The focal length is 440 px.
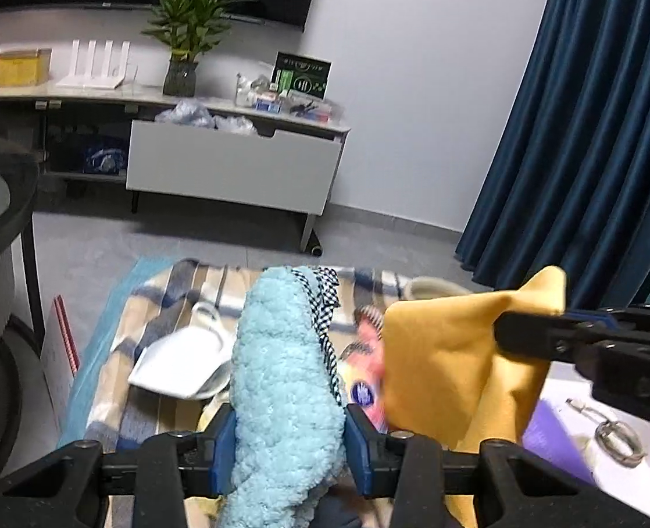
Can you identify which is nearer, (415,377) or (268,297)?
(268,297)

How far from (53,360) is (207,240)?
2.513ft

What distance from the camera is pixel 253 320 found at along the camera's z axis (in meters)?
0.147

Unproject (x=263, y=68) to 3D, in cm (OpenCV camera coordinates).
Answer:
(-20.4, -70.0, 141.5)

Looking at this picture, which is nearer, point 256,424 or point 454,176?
point 256,424

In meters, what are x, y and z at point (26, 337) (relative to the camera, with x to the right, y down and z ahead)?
(-0.617, 0.137, 0.727)

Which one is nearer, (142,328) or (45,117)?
(142,328)

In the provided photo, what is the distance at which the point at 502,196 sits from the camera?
1559mm

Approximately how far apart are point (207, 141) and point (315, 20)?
2.240 feet

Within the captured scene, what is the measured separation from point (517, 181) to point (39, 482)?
161.1cm

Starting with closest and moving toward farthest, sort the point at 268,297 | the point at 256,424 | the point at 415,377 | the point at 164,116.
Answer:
the point at 256,424 < the point at 268,297 < the point at 415,377 < the point at 164,116

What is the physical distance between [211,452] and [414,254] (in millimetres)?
1630

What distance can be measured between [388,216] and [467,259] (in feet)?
1.246

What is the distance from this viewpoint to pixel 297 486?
0.343 ft

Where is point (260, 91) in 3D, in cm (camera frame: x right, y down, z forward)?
(-19.1, -54.9, 127.1)

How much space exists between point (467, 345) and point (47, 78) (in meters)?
1.623

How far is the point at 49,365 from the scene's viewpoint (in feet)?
2.101

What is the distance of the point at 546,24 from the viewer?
1.321 meters

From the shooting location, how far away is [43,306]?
87.1 centimetres

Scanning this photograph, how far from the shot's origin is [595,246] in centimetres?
103.0

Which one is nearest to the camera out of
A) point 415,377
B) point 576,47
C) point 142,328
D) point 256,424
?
point 256,424

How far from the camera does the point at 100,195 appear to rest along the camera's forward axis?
4.673 feet

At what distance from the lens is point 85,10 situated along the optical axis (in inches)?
45.82
